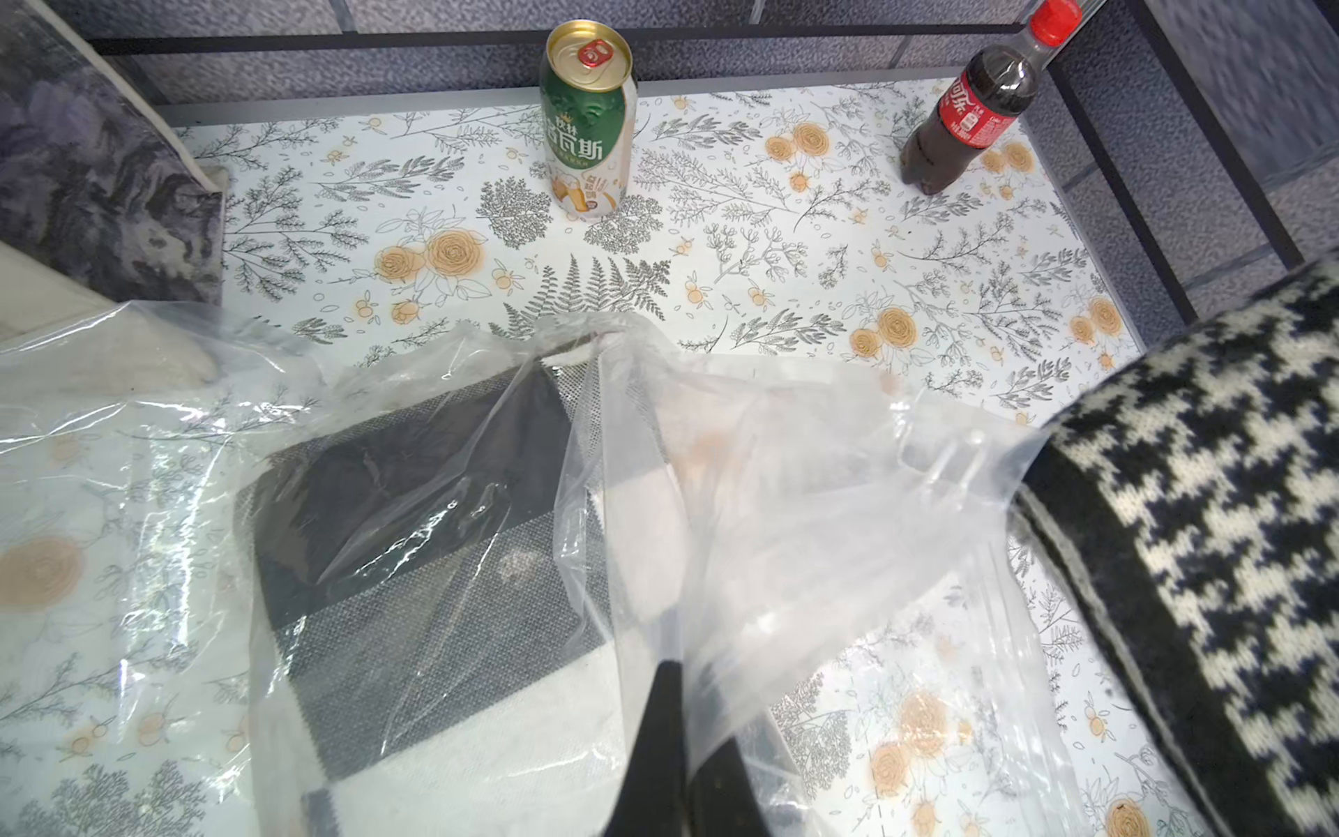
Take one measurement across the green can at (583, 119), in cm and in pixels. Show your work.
Real size: about 6.1 cm
Edge pixels: (544, 123), (635, 116)
Size in the image = sqrt((635 - 544)^2 + (123 - 116)^2) = 91 px
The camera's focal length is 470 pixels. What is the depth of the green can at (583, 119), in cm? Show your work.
Depth = focal length * real size / size in the image = 470 * 6.1 / 91 = 31.5 cm
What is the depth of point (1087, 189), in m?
0.585
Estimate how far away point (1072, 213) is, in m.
0.538
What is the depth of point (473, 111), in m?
0.403
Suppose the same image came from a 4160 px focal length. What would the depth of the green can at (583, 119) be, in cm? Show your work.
Depth = focal length * real size / size in the image = 4160 * 6.1 / 91 = 278.9 cm
